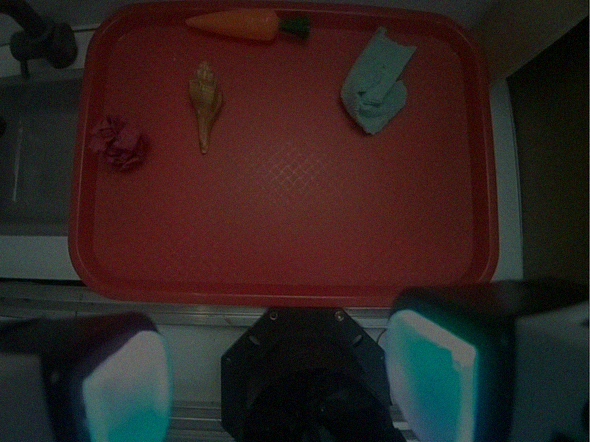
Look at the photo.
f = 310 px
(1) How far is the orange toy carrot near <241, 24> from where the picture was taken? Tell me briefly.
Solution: Approximately 11.3 inches.
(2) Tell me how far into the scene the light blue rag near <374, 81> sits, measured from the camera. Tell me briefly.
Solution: Looks like 11.1 inches.
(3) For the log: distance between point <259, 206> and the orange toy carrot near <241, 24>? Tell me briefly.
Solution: Best guess: 7.1 inches.
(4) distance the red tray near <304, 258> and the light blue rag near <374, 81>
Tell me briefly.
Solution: They're about 7.1 inches apart.
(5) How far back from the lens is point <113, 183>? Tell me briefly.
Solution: Roughly 11.4 inches.
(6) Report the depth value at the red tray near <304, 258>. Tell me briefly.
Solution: 11.4 inches from the camera.
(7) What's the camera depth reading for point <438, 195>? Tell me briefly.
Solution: Looks like 11.8 inches.
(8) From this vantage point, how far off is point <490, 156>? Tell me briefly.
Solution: Looks like 11.4 inches.
